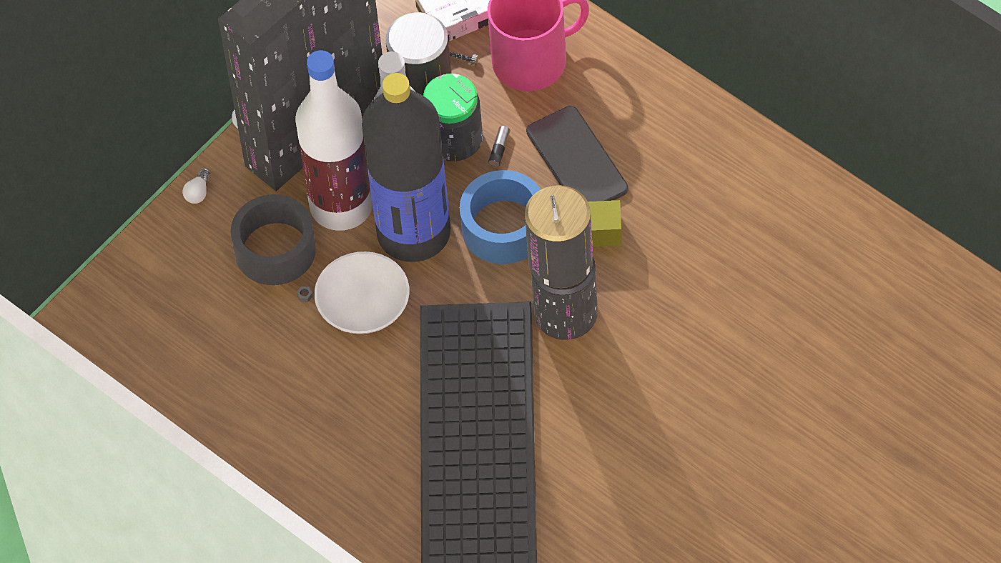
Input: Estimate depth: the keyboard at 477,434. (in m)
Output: 4.76 m
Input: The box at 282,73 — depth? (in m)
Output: 4.79 m
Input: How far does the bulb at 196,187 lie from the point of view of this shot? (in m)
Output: 4.94 m
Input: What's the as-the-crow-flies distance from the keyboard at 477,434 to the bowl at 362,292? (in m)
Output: 0.24 m
